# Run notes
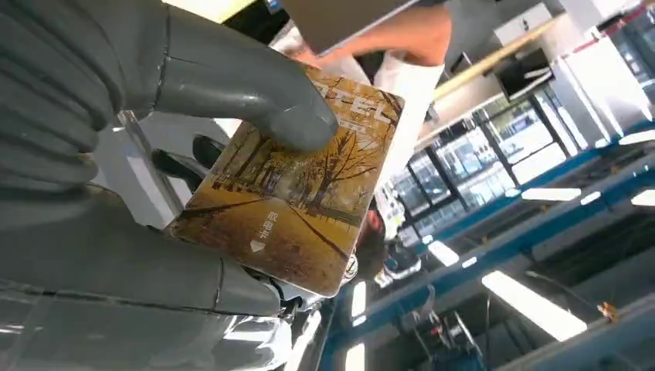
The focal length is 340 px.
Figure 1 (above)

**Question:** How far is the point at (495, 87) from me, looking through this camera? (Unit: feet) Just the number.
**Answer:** 9.2

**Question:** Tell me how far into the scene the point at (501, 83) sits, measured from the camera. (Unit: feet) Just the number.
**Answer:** 9.0

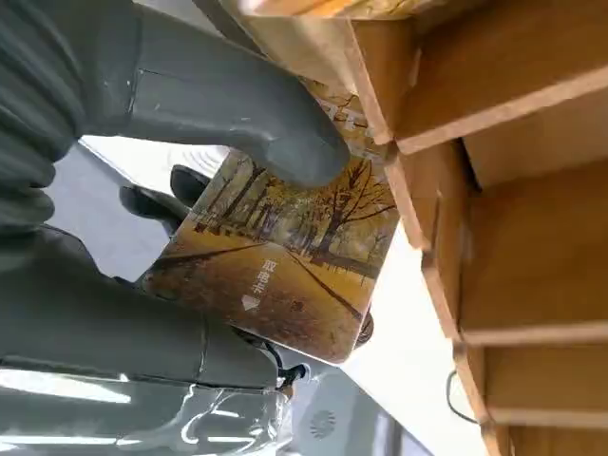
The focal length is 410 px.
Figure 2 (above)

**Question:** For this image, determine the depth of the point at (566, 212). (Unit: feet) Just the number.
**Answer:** 0.3

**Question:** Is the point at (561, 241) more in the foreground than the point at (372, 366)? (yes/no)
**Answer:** yes

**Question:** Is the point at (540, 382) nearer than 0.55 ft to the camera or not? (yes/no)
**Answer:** yes

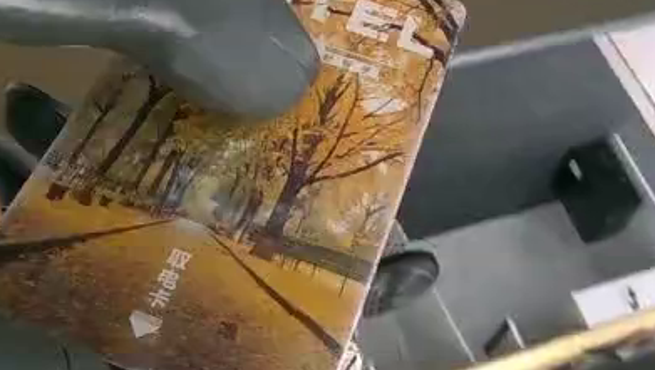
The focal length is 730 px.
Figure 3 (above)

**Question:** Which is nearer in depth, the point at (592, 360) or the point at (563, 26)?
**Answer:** point at (563, 26)

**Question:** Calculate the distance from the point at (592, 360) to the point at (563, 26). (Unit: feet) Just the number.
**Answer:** 9.1

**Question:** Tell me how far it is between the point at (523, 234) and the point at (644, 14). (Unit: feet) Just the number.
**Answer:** 8.8

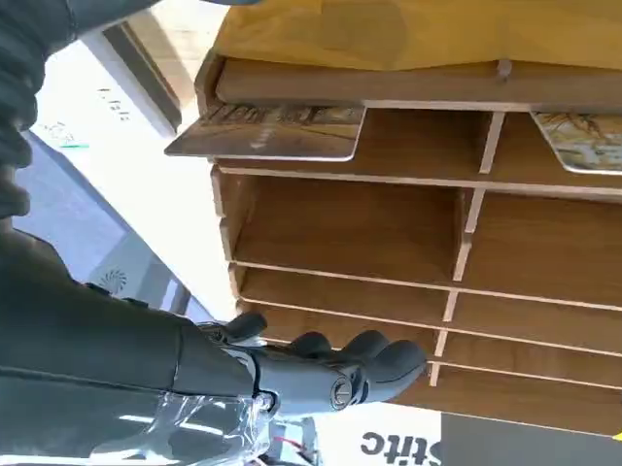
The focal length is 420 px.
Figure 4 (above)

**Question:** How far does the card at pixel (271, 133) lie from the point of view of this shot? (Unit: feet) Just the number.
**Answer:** 0.4

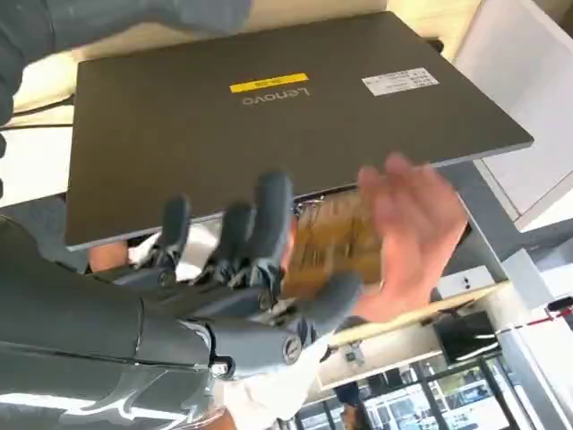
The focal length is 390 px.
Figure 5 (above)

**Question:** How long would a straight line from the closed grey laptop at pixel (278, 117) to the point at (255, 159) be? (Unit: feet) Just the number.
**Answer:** 0.2

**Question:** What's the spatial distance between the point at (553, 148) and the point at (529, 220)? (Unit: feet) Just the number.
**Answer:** 0.3

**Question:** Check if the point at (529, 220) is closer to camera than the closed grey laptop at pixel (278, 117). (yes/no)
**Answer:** no

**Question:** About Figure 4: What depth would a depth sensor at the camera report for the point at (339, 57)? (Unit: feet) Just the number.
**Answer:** 0.5

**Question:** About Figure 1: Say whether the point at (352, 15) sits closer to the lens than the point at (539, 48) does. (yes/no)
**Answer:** yes

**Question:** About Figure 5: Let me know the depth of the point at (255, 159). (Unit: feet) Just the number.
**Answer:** 1.0

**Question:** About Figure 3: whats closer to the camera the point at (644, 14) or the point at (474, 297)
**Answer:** point at (644, 14)

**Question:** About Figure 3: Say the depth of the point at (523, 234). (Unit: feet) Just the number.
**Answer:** 9.6

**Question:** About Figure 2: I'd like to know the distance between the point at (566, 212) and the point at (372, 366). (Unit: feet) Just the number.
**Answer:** 0.9

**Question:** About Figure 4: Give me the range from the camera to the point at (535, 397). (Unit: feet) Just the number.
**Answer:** 0.7

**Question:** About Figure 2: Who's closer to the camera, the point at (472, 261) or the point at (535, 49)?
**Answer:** point at (535, 49)

